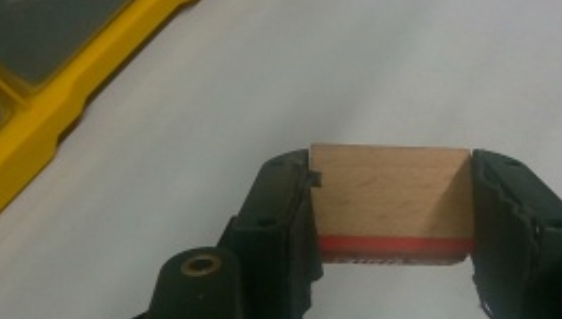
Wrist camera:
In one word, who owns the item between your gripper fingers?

Unknown

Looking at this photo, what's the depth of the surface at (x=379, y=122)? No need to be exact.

24 centimetres

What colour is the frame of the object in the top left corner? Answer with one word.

Yellow

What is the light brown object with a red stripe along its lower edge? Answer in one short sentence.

It is a wooden block.

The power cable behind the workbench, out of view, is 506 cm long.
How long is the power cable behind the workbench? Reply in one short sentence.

The power cable is 506 cm long.

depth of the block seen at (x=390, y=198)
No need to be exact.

10 centimetres

